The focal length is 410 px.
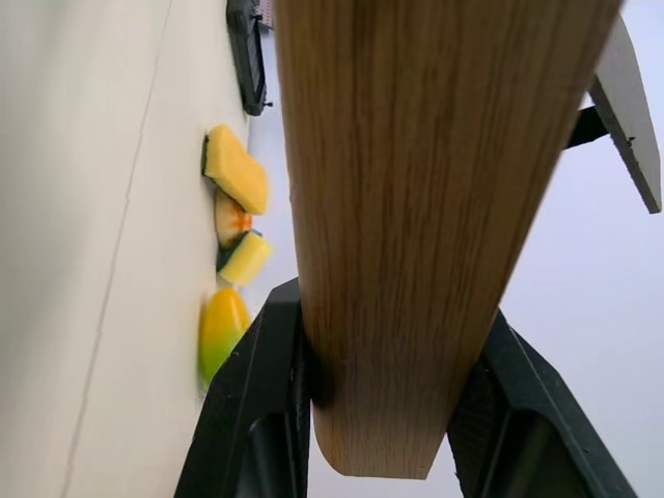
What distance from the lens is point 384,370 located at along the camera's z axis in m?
0.069

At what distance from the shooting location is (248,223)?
0.492 meters

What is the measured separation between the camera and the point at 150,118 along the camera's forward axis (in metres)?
0.303

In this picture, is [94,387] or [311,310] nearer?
[311,310]

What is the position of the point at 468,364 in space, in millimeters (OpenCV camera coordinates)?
(23, 19, 66)

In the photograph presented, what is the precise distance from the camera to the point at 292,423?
0.060m

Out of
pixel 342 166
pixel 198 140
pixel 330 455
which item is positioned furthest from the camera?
pixel 198 140

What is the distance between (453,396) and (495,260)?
1.14 inches

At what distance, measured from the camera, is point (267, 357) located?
65 mm

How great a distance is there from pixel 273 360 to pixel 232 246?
42.2 centimetres

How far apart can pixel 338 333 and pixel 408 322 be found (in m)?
0.011

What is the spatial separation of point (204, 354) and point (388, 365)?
1.143 feet

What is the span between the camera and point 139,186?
0.909ft

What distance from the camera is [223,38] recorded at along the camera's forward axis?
0.564 m

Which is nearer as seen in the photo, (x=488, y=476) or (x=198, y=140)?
(x=488, y=476)

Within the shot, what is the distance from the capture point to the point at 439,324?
0.201 ft

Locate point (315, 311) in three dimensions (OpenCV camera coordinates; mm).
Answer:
(-2, 10, 64)

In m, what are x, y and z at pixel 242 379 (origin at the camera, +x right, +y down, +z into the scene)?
(-0.013, 0.020, 0.062)

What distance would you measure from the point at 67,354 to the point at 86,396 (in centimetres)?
2.8

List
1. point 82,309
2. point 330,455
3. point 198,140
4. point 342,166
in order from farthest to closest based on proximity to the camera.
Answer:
point 198,140 > point 82,309 > point 330,455 > point 342,166

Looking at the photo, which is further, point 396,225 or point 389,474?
point 389,474

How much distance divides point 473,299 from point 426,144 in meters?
0.023

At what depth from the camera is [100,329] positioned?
0.223 m
